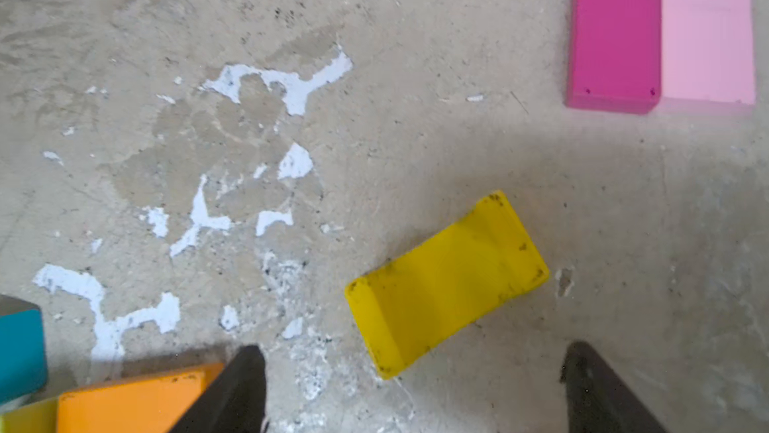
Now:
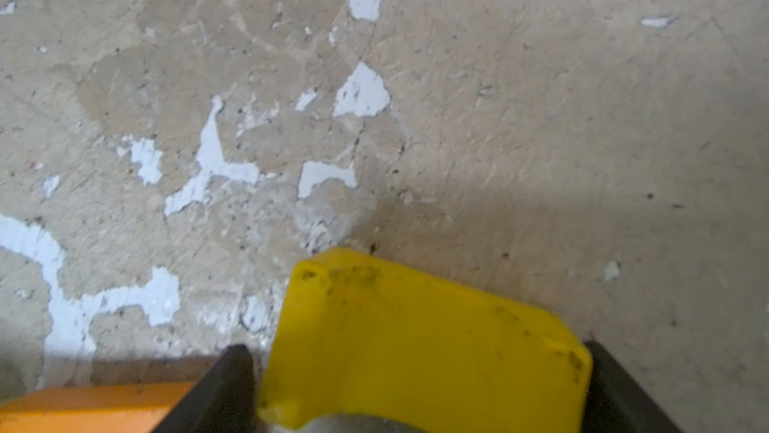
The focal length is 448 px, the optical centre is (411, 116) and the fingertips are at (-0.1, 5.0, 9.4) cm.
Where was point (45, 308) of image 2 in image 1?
[91, 329]
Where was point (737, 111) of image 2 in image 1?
[529, 150]
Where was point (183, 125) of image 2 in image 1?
[182, 196]
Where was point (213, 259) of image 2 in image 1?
[201, 283]
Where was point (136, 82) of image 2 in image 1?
[152, 170]
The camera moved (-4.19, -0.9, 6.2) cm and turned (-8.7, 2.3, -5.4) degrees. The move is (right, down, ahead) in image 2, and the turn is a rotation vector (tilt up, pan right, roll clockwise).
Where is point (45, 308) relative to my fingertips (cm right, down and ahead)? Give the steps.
Same point in image 1: (91, 329)
Lens distortion: small
With the camera's turn undone = (91, 329) rotated by (8.7, -2.3, 5.4) degrees = (66, 225)
Shift in y = 225 − 308 = -83 px
Pixels from centre = 225 − 116 = 109 px
Depth = (focal length × move down − pixels from centre × move ahead) ÷ shift = (448 × (-0.9) − 109 × 6.2) ÷ (-83) = (-403.2 − 675.8) ÷ (-83) = -1079 ÷ (-83) = 13.0 cm
Right of the camera ≈ -10.7 cm
Down from the camera ≈ 5.2 cm
From the fingertips = (right, down, depth) − fingertips = (-10.7, 5.2, 13.0) − (-0.1, 5.0, 9.4) = (-10.6, 0.2, 3.6) cm
Between the fingers? no
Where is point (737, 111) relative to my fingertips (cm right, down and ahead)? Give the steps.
Same point in image 1: (529, 150)
Lens distortion: small
With the camera's turn undone = (529, 150) rotated by (8.7, -2.3, 5.4) degrees = (509, 92)
Shift in x = 509 − 737 = -228 px
Pixels from centre = 509 − 411 = 98 px
Depth = (focal length × move right − pixels from centre × move ahead) ÷ shift = (448 × (-4.19) − 98 × 6.2) ÷ (-228) = (-1877.12 − 607.6) ÷ (-228) = -2484.72 ÷ (-228) = 10.9 cm
Right of the camera = (x − centre x) × depth ÷ focal length = (737 − 411) × 10.9 ÷ 448 = 7.9 cm
Down from the camera = (y − centre y) × depth ÷ focal length = (111 − 116) × 10.9 ÷ 448 = -0.1 cm
From the fingertips = (right, down, depth) − fingertips = (7.9, -0.1, 10.9) − (-0.1, 5.0, 9.4) = (8.0, -5.1, 1.5) cm
Between the fingers? no
